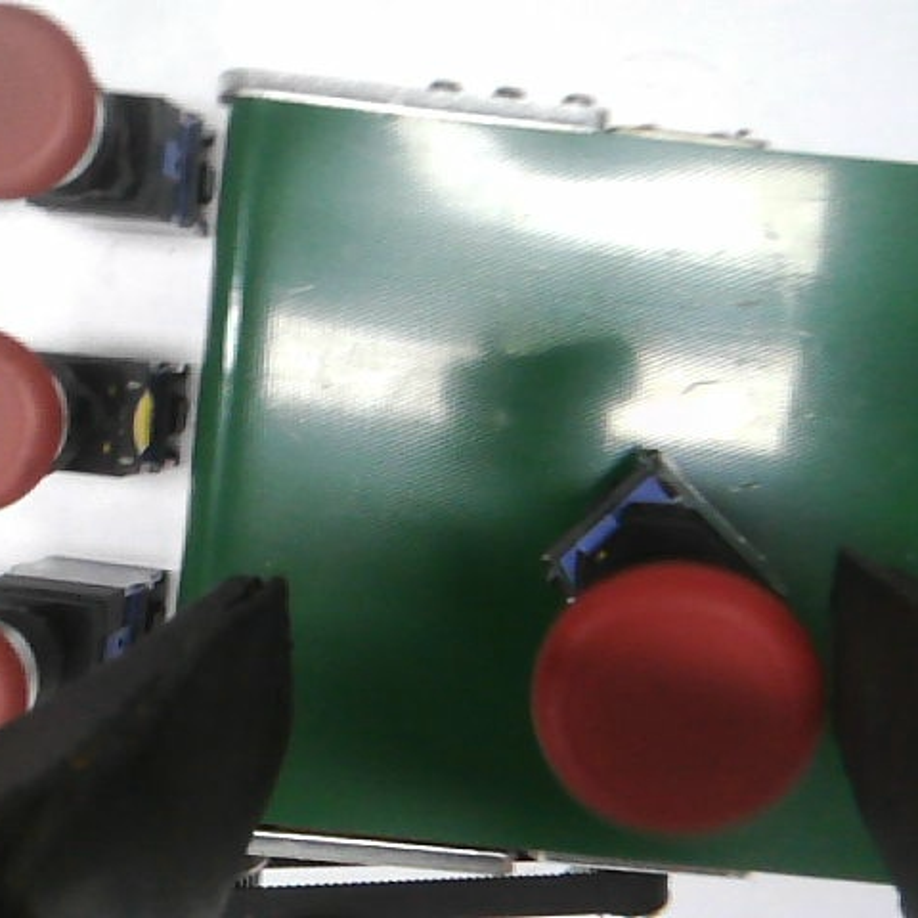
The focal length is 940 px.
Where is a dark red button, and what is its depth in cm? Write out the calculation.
Location: (679, 677)
Endpoints: (534, 698), (823, 698)
Span in the image = 823 - 534 = 289 px
True span ≈ 3.7 cm
Distance = focal length · true span / span in the image = 940 · 3.7 / 289 = 12.0 cm
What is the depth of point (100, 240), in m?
0.26
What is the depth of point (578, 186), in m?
0.19
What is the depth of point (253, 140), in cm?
19.1
